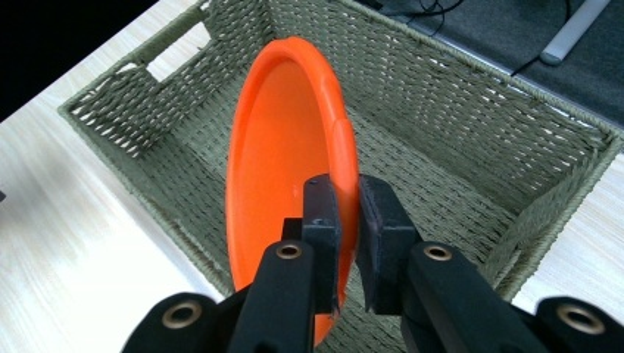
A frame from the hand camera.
depth of the basket at <477, 94>
Tell me briefly. Answer not visible if you can't see it.
Answer:
Estimated at 0.276 meters.
camera to point <197, 44> distance pls
Tell me briefly.
Answer:
0.475 meters.
Between point <499, 183> and point <511, 177>, how far is it? Answer in a sentence.
Answer:
That's roughly 0.012 meters.
